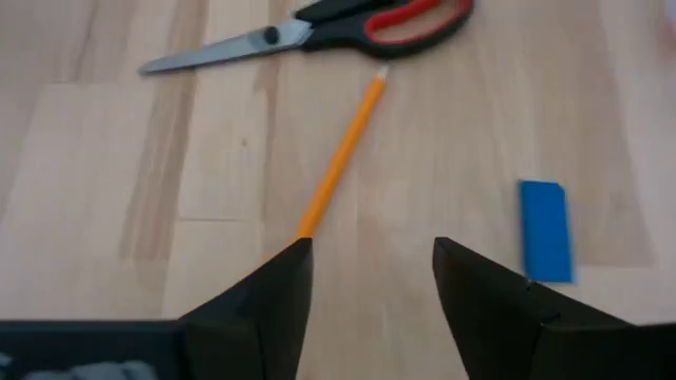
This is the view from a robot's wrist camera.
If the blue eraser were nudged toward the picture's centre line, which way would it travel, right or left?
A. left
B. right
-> A
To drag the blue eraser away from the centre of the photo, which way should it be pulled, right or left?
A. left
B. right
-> B
